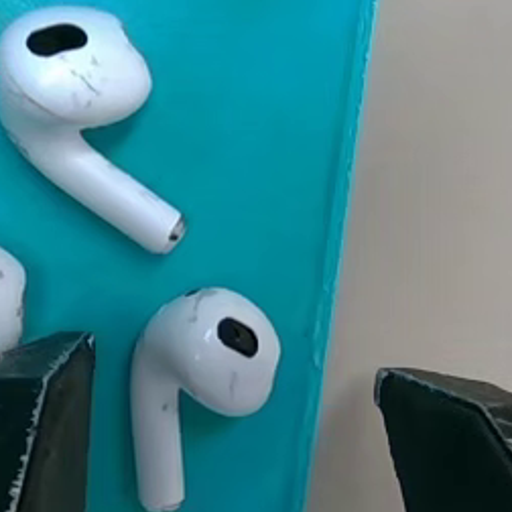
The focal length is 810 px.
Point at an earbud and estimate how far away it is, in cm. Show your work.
Location: (208, 344)
Edges: (134, 448), (255, 305)
Size in pixels = √((255 − 134)² + (448 − 305)²) = 187 px
True size ≈ 2.4 cm
Depth = focal length × true size / size in pixels = 810 × 2.4 / 187 = 10.4 cm
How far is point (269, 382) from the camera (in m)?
0.102
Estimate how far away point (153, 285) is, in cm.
10.8
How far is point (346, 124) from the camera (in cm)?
10.7
